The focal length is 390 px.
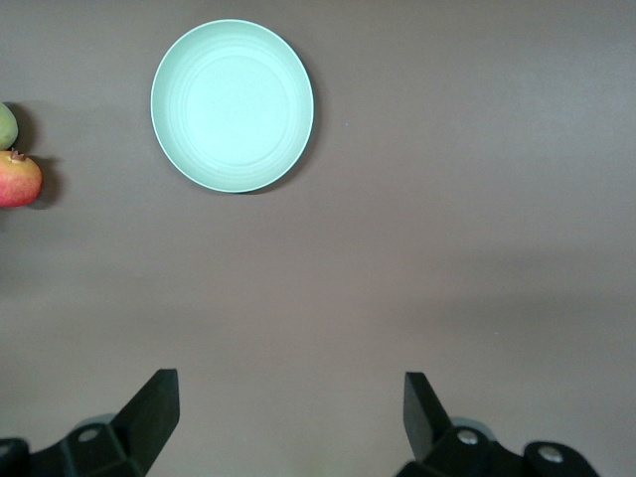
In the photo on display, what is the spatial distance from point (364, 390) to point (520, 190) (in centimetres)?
38.2

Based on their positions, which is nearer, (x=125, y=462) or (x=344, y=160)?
(x=125, y=462)

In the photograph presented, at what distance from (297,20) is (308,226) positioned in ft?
0.93

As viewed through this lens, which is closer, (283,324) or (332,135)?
(332,135)

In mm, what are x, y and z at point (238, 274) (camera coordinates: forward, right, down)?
(591, -125, 53)

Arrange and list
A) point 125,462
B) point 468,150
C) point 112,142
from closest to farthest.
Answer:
point 125,462 → point 468,150 → point 112,142

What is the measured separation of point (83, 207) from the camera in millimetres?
590

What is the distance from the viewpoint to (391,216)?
0.56m

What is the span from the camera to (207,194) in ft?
1.88

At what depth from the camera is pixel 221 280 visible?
0.59 meters

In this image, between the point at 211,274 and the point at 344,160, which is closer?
the point at 344,160

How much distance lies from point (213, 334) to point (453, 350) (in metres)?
0.38

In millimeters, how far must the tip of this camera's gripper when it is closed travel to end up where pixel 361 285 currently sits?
423

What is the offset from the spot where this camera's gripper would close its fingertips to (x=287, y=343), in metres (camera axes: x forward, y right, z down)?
(0.442, -0.041, 0.103)

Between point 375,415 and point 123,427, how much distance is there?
0.57 meters

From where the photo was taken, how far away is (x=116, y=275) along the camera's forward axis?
1.989 ft

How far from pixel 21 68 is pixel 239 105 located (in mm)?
329

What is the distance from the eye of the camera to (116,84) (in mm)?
554

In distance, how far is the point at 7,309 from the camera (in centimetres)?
63.0

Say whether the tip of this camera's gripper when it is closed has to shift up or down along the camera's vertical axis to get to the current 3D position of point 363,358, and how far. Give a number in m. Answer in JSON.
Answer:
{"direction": "down", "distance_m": 0.125}

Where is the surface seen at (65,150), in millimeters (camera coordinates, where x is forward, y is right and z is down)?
(576, -386, -135)

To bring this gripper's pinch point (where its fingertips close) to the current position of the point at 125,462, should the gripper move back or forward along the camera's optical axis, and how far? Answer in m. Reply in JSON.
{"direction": "back", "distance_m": 0.070}

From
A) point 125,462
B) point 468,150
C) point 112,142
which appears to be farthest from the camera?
point 112,142

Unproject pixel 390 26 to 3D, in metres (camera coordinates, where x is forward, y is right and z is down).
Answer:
(0.513, 0.093, -0.287)

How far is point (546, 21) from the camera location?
498 mm

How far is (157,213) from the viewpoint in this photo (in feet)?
1.92

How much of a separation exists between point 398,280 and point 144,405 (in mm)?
485
